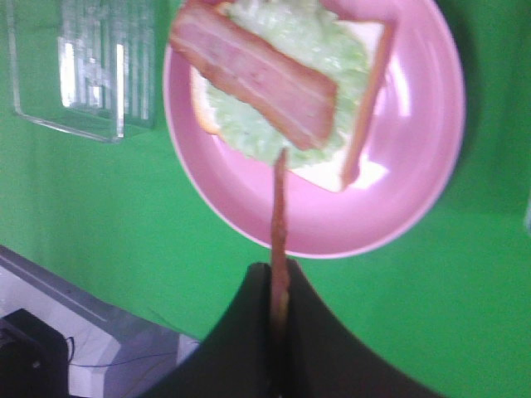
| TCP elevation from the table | 18.5 cm |
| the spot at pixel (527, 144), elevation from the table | 0.0 cm |
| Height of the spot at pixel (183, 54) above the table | 3.6 cm |
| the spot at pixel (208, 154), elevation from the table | 1.8 cm |
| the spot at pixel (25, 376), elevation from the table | 5.3 cm |
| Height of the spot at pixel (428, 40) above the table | 1.5 cm |
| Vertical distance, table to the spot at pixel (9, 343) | 4.4 cm |
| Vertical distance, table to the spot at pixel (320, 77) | 3.2 cm |
